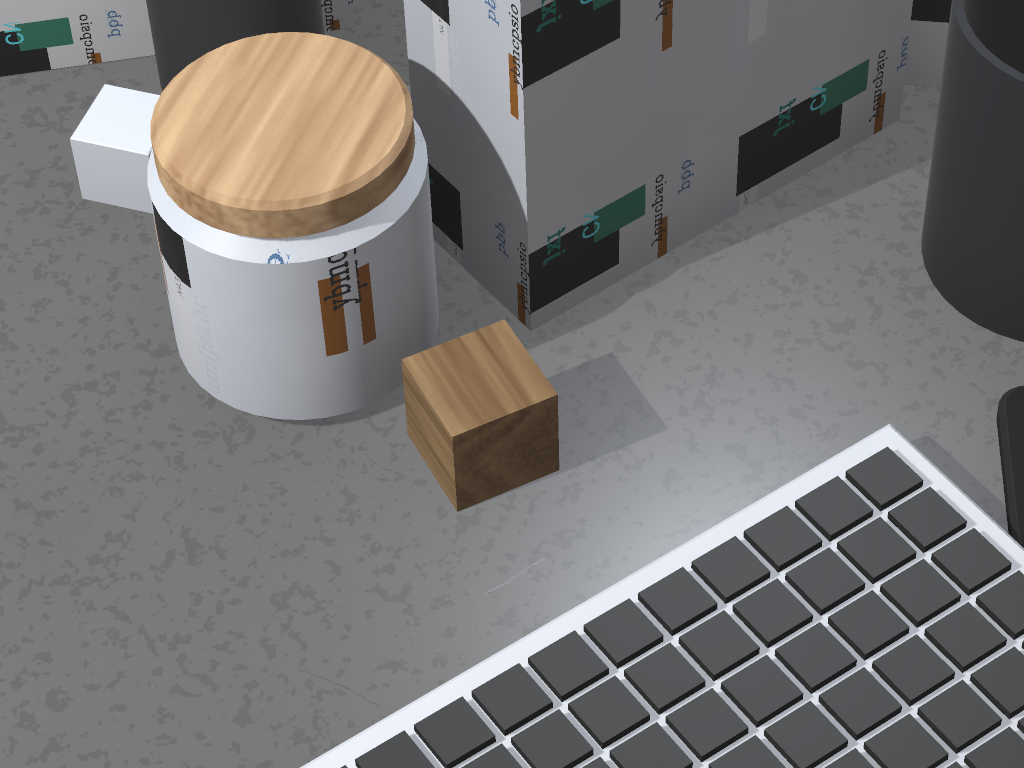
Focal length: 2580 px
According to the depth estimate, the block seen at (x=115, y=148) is 0.84 m from the camera.
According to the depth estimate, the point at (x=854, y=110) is 0.86 m from the camera.
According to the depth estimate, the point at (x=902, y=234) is 0.85 m from the camera.
